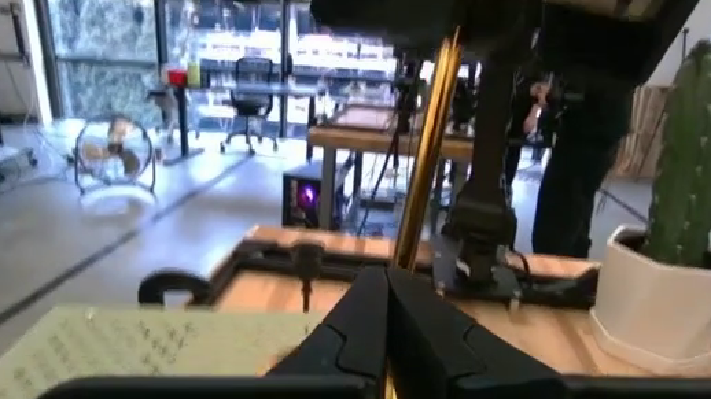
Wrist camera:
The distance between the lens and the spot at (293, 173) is 2.67 meters.
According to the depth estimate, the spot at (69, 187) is 3.67 meters from the camera.
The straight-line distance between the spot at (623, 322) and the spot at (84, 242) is 2.95 meters.
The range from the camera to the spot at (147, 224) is 3.04 meters.
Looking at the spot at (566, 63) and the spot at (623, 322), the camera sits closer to the spot at (566, 63).
